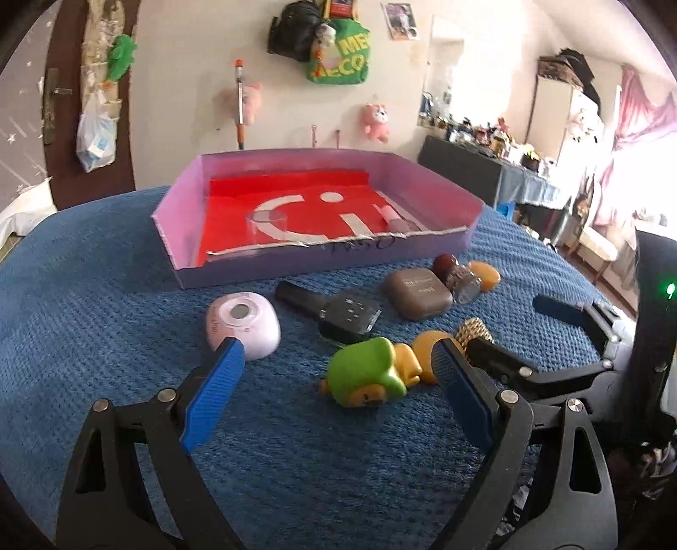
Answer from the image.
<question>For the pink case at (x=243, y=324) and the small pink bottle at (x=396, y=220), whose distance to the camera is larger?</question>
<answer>Comparing the pink case at (x=243, y=324) with the small pink bottle at (x=396, y=220), the object at greater depth is the small pink bottle.</answer>
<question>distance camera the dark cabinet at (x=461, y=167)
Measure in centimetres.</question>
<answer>Seen from the camera, the dark cabinet at (x=461, y=167) lies at a depth of 128.6 centimetres.</answer>
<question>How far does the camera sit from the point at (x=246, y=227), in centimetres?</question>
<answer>The camera is separated from the point at (x=246, y=227) by 28.1 centimetres.</answer>
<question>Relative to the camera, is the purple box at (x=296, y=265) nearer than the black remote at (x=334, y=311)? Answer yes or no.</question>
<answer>no</answer>
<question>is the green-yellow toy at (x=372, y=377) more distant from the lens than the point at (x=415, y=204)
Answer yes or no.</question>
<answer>no</answer>
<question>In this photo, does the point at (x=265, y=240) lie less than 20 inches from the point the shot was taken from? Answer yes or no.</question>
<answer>yes</answer>
